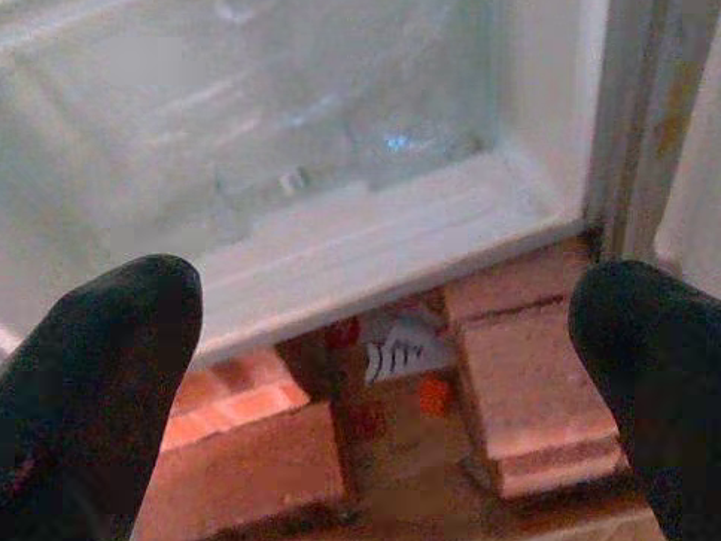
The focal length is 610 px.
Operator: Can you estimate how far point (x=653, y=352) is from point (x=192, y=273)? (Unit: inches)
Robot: 2.8 inches
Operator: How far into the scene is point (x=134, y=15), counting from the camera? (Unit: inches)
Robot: 13.3 inches
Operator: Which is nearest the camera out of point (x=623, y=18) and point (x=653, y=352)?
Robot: point (x=653, y=352)
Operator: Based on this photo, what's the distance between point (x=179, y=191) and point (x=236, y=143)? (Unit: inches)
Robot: 2.4 inches
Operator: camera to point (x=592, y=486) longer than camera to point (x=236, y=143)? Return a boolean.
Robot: true
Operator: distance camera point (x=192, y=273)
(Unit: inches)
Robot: 4.0 inches
